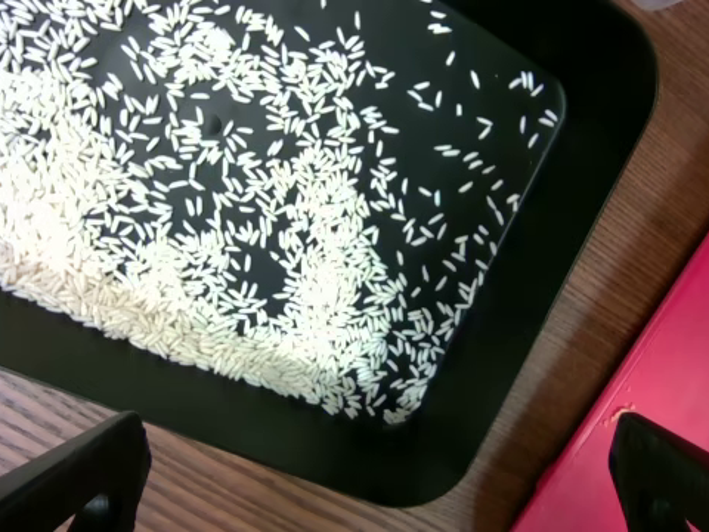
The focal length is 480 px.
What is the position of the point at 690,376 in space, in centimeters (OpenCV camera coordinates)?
(16.3, 5.3, 22.0)

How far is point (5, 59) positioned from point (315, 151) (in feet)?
0.350

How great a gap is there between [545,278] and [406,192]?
62mm

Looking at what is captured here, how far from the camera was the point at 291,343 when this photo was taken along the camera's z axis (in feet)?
0.632

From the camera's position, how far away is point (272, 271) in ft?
0.615

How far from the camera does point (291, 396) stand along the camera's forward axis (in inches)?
7.69

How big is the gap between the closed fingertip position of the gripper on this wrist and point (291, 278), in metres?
0.102

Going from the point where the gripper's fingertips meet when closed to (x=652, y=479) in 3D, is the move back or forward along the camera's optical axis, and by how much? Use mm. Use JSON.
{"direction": "back", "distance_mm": 17}

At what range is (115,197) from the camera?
0.177 meters

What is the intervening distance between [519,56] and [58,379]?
0.199m

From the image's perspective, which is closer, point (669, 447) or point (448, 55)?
point (669, 447)

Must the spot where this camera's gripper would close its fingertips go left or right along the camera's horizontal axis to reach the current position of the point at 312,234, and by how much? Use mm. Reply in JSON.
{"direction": "left", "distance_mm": 21}

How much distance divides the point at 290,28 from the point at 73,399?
16.2 centimetres

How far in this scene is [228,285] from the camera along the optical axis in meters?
0.186

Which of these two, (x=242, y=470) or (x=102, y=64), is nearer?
(x=102, y=64)

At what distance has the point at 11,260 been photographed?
175 millimetres

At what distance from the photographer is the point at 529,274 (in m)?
0.181

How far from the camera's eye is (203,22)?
0.563ft

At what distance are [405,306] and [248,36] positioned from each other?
0.385ft

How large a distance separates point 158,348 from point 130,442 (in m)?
0.098

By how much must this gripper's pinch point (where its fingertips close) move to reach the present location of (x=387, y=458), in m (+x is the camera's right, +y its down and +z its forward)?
(0.009, 0.043, 0.096)

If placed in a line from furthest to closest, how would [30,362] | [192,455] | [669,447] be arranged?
[192,455] > [30,362] > [669,447]

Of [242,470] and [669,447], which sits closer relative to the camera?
[669,447]

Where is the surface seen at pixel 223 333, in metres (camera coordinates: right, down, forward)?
(-0.050, 0.026, 0.189)

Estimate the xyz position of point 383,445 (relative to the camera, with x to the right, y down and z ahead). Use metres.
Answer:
(0.012, 0.074, 0.198)

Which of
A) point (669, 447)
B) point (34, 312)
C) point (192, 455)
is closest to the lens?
point (669, 447)

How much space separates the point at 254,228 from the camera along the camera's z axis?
0.604 feet
